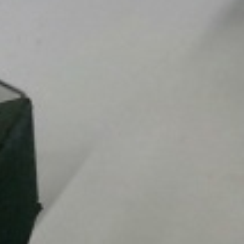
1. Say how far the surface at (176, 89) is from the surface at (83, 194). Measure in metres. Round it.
About 0.08 m, straight-line.
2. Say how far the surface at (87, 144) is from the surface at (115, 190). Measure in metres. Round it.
About 0.03 m, straight-line.
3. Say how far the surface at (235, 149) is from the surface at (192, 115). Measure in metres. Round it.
About 0.03 m, straight-line.
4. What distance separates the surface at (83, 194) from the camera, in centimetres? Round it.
Roughly 22 cm.
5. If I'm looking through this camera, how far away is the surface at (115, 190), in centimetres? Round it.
It's about 23 cm away.
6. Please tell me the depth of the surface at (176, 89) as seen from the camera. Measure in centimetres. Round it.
The surface at (176, 89) sits about 27 cm away.
